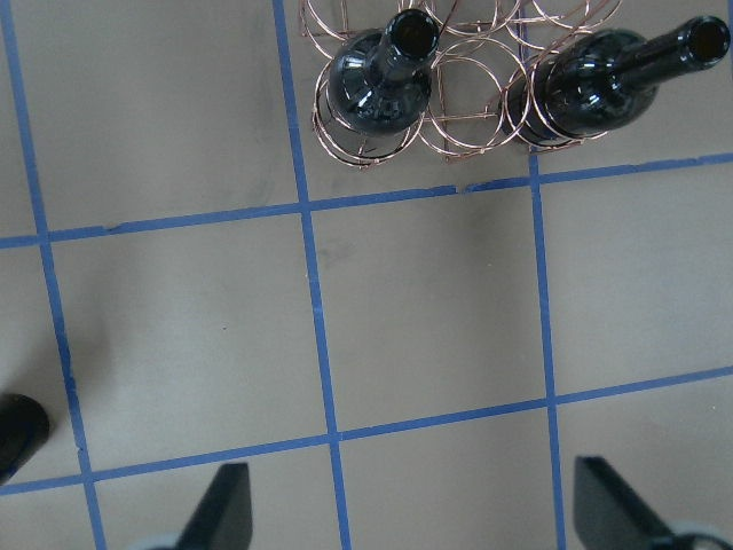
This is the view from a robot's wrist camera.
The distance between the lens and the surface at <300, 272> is 52.9 centimetres.
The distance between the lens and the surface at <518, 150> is 54.4 centimetres.
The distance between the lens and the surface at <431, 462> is 56.7 centimetres.
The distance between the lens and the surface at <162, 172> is 50.3 centimetres.
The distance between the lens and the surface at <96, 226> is 50.1 centimetres.
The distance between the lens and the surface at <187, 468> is 53.6 centimetres.
